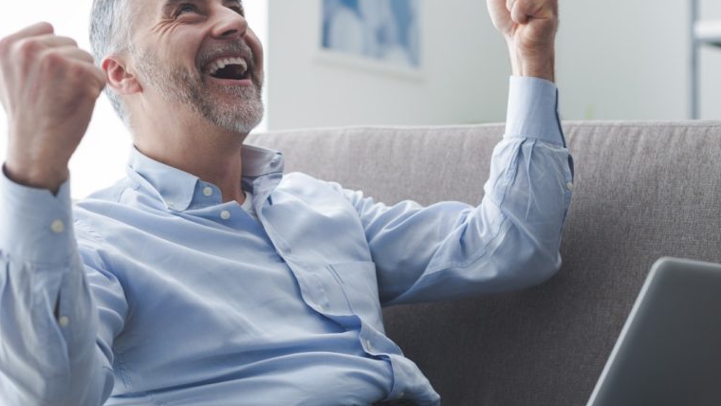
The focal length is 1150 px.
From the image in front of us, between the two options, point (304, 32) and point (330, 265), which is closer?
point (330, 265)

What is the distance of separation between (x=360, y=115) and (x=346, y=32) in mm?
264

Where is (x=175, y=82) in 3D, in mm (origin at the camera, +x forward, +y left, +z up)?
(1557, 252, 166)

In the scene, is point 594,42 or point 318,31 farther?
point 594,42

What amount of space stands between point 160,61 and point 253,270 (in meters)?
0.35

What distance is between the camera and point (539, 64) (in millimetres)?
1557

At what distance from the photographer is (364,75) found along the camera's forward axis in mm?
3571

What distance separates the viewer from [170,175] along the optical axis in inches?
58.3

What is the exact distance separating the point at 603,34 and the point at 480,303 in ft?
9.49

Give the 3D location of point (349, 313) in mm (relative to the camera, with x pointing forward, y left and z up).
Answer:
(1476, 14, -142)

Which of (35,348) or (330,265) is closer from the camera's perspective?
(35,348)

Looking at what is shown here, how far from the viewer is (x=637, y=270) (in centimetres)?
154

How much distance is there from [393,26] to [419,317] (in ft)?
6.93

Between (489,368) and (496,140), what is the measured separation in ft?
1.09

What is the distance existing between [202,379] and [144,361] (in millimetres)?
71

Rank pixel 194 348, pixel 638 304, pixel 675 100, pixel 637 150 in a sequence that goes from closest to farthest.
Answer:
pixel 638 304 < pixel 194 348 < pixel 637 150 < pixel 675 100

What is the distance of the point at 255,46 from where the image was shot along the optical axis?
162cm

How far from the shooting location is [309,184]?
5.56ft

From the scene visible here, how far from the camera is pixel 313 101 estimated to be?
3.35m

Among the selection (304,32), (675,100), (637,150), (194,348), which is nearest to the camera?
(194,348)

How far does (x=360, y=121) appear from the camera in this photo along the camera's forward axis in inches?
141

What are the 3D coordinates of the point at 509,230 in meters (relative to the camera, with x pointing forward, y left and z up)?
(1.53, -0.20, -0.04)

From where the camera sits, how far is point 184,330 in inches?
52.4
